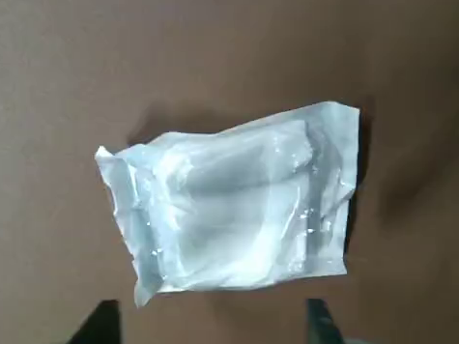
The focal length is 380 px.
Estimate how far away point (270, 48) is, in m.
0.143
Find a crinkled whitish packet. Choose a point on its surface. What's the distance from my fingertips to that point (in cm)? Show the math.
Where the fingertips would meet: pixel (215, 307), depth ≈ 15.6 cm
Crinkled whitish packet: pixel (232, 202), depth ≈ 16.7 cm
Ahead = object depth − fingertip depth = 16.7 − 15.6 = 1.1 cm
Right of the fingertips ≈ 0.7 cm
Down from the fingertips ≈ -4.3 cm
Distance = √(ahead² + right² + down²) = √(1.1² + 0.7² + (-4.3)²) = 4.5 cm
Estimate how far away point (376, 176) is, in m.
0.178
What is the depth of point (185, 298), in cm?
20.7
